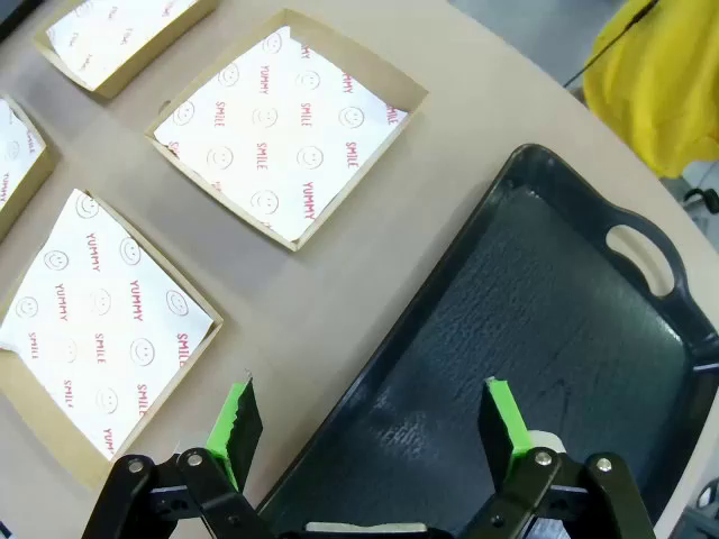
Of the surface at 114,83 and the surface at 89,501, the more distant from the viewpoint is the surface at 114,83.
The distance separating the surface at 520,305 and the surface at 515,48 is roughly 235 mm.
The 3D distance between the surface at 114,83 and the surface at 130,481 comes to 290 mm.
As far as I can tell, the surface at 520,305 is 266 mm from the camera.
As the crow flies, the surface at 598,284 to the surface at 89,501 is 409 mm.
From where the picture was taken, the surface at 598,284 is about 278 mm away.
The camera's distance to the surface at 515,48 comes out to 312 mm.
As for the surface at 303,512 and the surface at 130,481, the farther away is the surface at 303,512.
